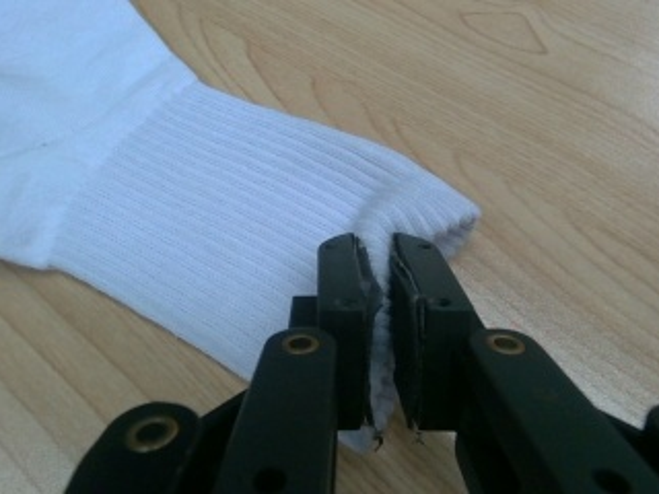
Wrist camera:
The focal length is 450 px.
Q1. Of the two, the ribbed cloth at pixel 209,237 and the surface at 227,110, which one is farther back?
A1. The surface at 227,110

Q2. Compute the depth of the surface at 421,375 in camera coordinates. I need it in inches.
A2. Approximately 2.9 inches

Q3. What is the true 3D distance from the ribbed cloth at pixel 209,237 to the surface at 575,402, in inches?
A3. Approximately 3.2 inches

